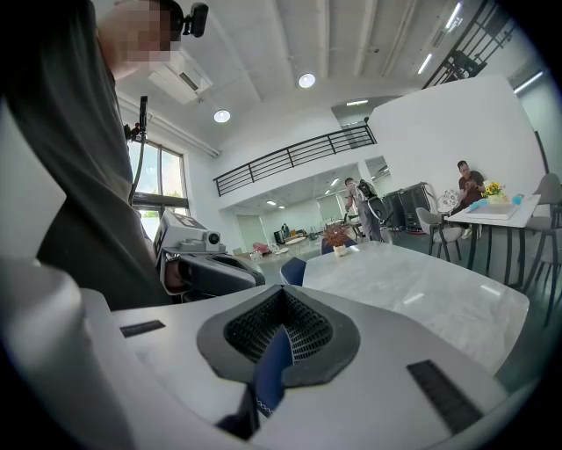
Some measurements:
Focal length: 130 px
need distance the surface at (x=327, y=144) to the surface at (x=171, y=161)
about 557.6 cm

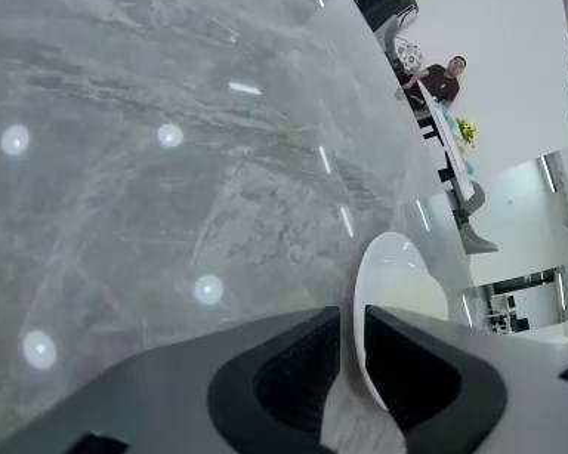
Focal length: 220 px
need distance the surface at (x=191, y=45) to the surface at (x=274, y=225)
about 11.9 cm

